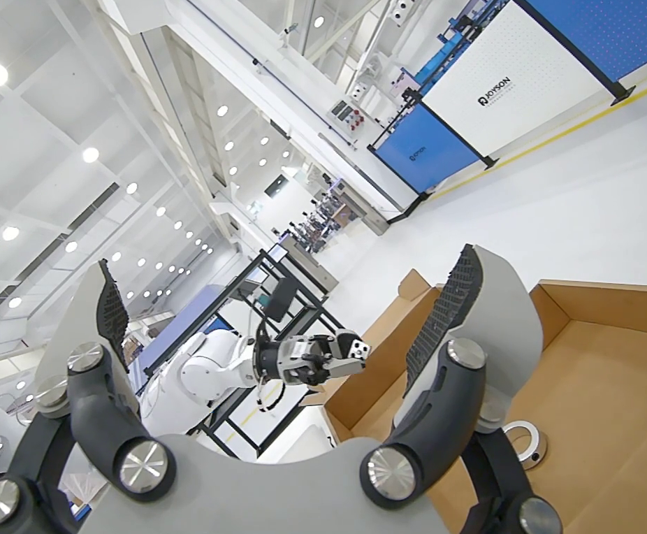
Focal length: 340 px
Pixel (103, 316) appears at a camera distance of 0.09 m.
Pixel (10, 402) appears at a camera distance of 4.74 m.
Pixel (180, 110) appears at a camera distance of 4.46 m.
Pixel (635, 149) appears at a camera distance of 1.90 m.
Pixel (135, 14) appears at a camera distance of 2.40 m.
